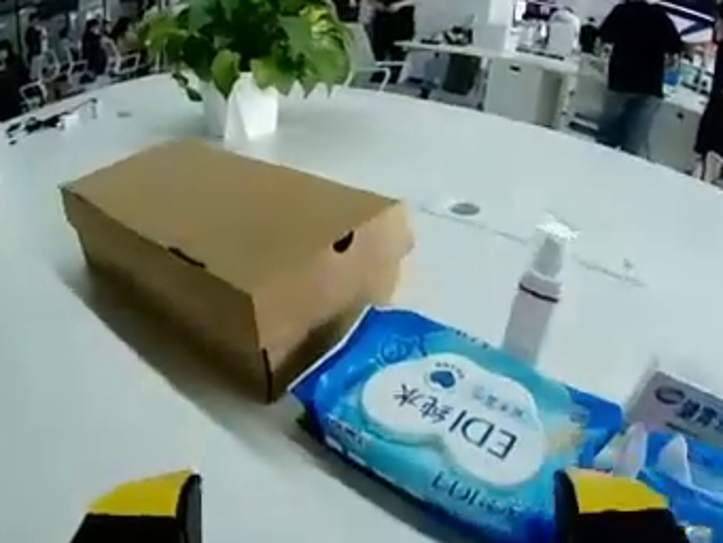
the shoe box seen at (x=227, y=247) range from camera: 0.270 m
distance from the shoe box seen at (x=227, y=247) to the blue wipes pack seen at (x=461, y=425): 0.175 m
true distance the white spray bottle seen at (x=539, y=291) to the spot at (x=584, y=117): 2.973 m
Distance (the spot at (x=321, y=189), the small blue-and-white carton seen at (x=704, y=418)): 0.324 m
